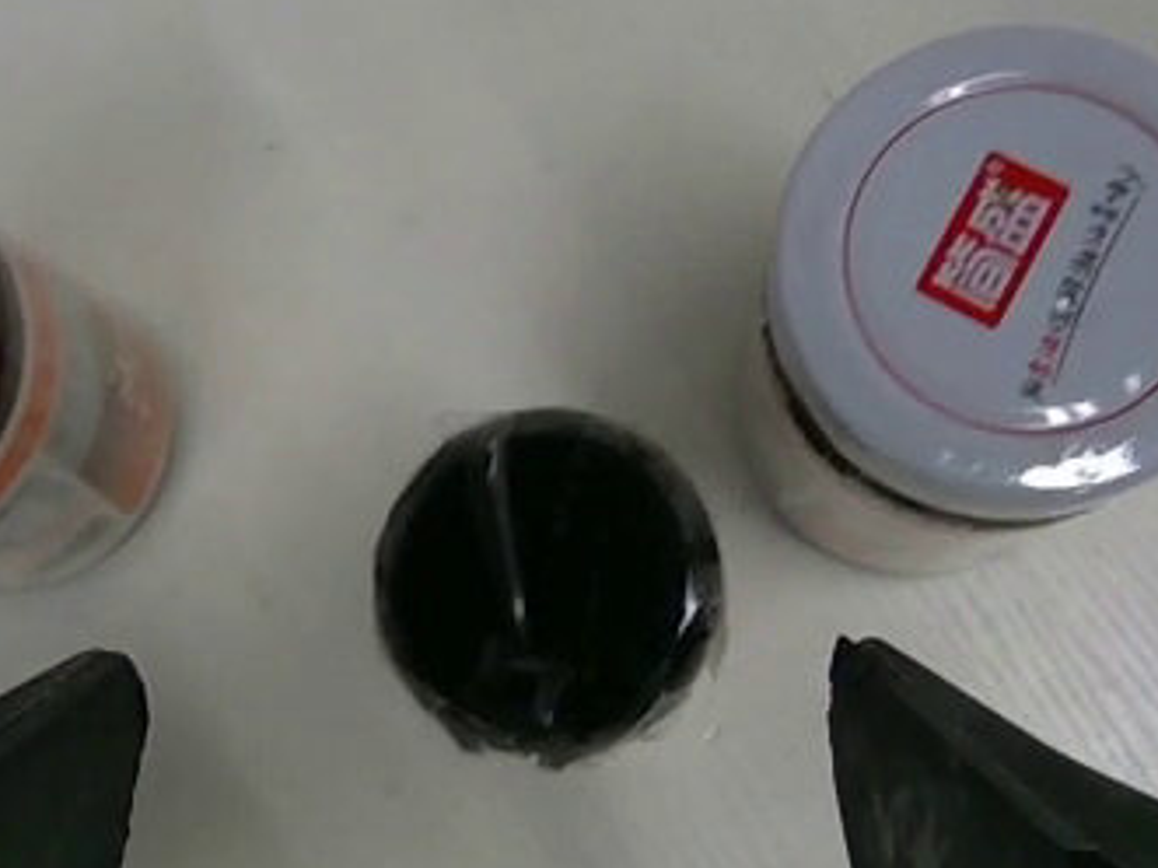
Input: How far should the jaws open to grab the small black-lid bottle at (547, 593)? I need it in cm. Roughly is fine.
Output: 4
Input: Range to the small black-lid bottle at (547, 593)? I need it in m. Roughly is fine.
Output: 0.16
